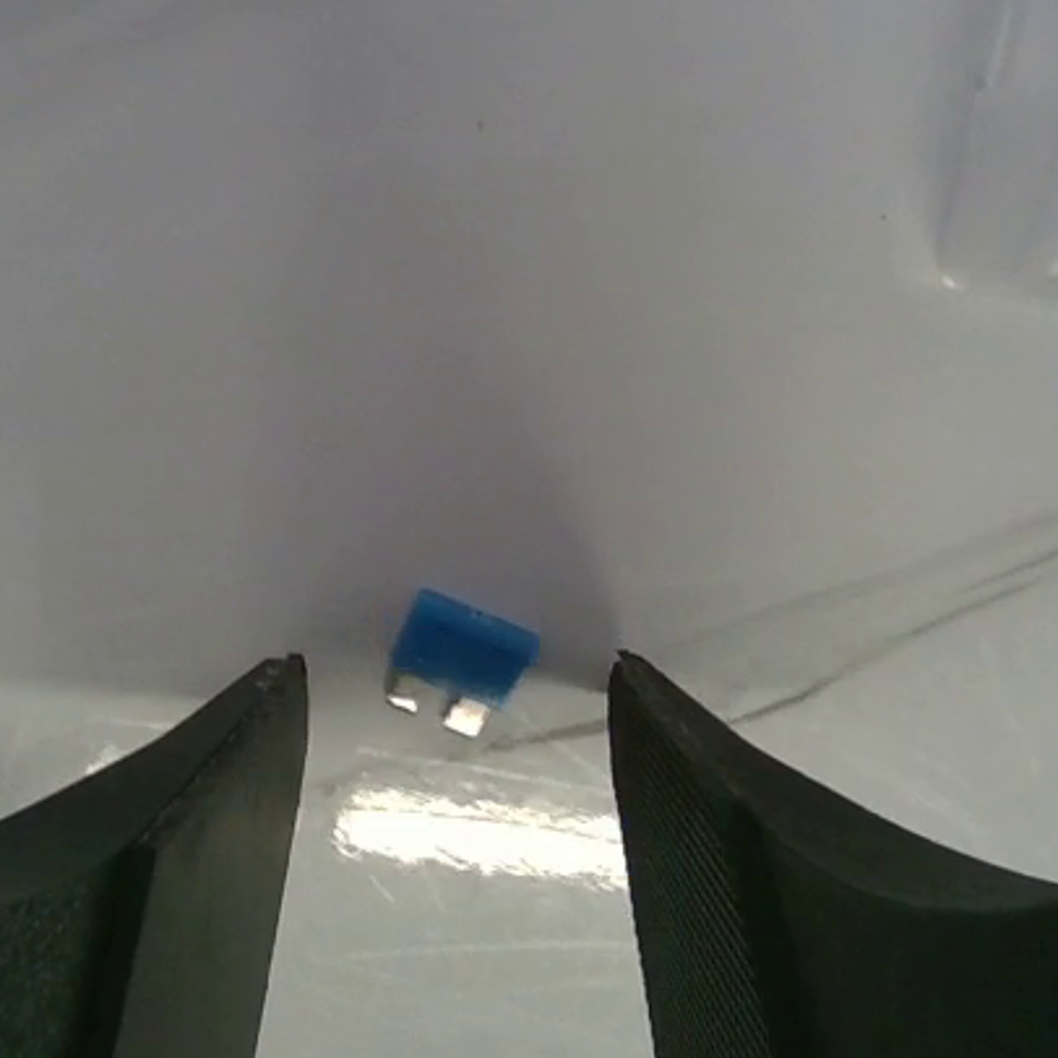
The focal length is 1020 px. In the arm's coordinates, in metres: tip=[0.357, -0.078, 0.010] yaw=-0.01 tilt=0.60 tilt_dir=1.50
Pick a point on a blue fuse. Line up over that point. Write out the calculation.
Blue fuse: at (459, 652)
Going straight down, the gripper lands at: (414, 662)
Error right in the image ≈ 0.007 m
Error up in the image ≈ 0.001 m
Image right, in the arm's axes = (cos(yaw), sin(yaw)) = (cos(-0.01), sin(-0.01)) = (1.000, -0.010)
Image up, in the arm's axes = (-sin(yaw), cos(yaw)) = (0.010, 1.000)
Move = error right * image right + error up * image up = 0.007 * (1.000, -0.010) + 0.001 * (0.010, 1.000) = (0.007, 0.001) m
Target = tip + move = (0.357, -0.078) + (0.007, 0.001) = (0.364, -0.077) m
Distance to move = sqrt(0.007^2 + 0.001^2) = 0.007 m
Lined up to begin with (within 0.02 m)? 0.007 < 0.02, so yes
